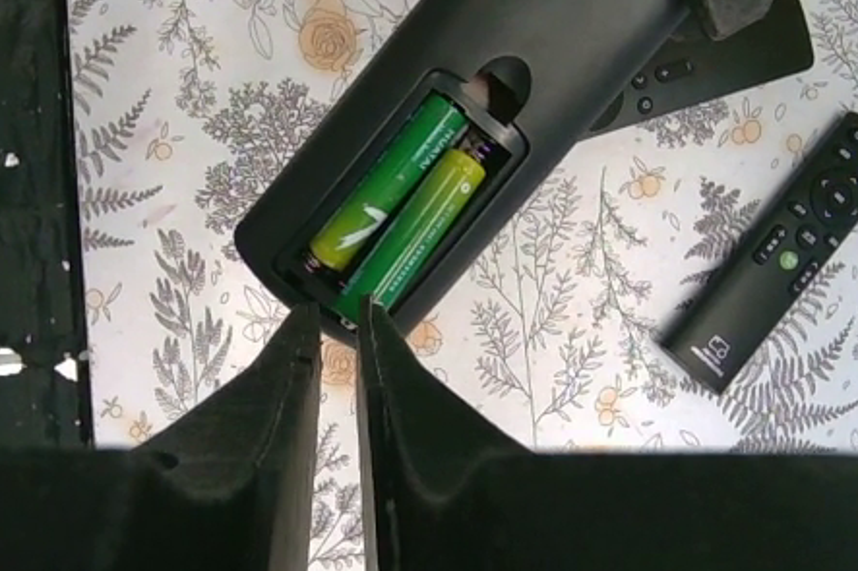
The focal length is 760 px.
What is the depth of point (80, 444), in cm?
34.3
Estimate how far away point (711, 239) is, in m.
0.374
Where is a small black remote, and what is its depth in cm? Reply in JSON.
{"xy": [855, 163], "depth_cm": 36.7}
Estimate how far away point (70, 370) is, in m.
0.343
